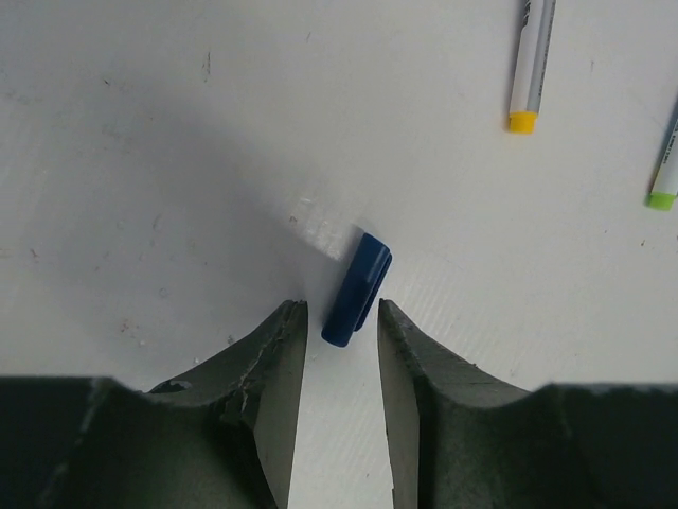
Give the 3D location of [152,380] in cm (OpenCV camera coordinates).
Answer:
(-6.3, 4.1, 13.9)

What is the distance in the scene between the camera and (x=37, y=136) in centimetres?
11.3

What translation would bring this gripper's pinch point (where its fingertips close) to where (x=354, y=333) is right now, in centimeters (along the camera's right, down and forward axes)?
(0.6, 1.1, 1.3)

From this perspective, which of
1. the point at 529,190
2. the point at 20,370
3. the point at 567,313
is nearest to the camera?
the point at 20,370

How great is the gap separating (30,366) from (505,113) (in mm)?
189

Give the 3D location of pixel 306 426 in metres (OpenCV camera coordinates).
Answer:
(-0.013, 0.067, 0.164)

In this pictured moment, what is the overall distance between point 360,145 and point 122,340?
10.3 centimetres

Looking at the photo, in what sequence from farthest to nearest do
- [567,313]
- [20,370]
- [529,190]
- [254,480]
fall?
1. [567,313]
2. [529,190]
3. [20,370]
4. [254,480]

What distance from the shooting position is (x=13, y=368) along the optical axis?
0.124 m

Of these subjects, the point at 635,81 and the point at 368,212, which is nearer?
the point at 368,212

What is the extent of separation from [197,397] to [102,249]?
0.271 ft

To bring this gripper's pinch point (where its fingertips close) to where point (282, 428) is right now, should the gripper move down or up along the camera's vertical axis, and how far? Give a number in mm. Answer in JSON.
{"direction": "down", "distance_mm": 25}

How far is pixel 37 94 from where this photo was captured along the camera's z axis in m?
0.111

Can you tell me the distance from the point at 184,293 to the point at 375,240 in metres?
0.068

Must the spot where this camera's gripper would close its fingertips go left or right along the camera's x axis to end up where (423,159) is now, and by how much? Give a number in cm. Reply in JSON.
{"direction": "right", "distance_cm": 3.1}

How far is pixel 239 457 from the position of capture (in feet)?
0.209

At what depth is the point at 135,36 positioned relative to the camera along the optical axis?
0.381 feet

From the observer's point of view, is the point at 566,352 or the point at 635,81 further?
the point at 566,352

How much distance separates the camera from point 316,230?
0.485 feet

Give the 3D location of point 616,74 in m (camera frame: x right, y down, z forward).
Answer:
(0.122, -0.081, 0.181)

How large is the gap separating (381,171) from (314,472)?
124 millimetres

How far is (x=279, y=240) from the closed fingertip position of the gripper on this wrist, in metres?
0.033

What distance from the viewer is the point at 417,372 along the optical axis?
0.267ft

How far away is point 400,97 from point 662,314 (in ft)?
0.653

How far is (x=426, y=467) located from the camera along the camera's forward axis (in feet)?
0.204

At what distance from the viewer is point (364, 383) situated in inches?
6.66

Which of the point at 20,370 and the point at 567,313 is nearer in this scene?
the point at 20,370
